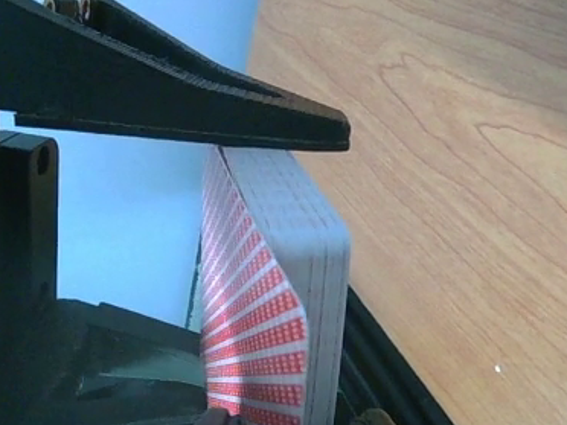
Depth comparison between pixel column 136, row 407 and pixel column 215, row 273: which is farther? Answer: That would be pixel column 136, row 407.
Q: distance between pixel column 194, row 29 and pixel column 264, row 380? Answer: Estimated: 47.4 centimetres.
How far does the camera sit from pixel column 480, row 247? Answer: Roughly 25.2 centimetres.
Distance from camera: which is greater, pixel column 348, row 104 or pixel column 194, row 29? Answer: Pixel column 194, row 29 lies farther out.
